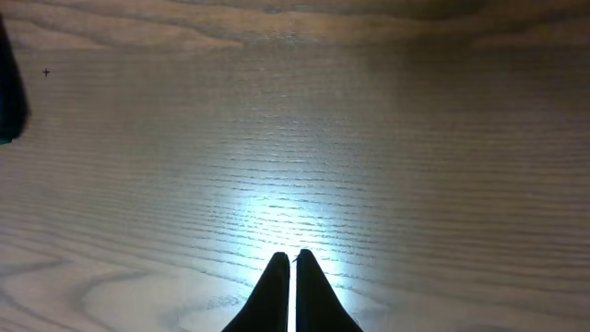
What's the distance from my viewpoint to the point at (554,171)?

The camera is 0.175 meters from the point at (554,171).

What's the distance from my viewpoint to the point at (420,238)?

The camera is 0.199 meters from the point at (420,238).

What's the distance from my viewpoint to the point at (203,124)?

The camera is 0.213 meters from the point at (203,124).

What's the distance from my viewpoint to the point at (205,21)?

The camera is 0.197 meters from the point at (205,21).

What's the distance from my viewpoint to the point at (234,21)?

The camera is 0.194 meters from the point at (234,21).

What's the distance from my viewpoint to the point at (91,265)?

The camera is 0.263 meters from the point at (91,265).

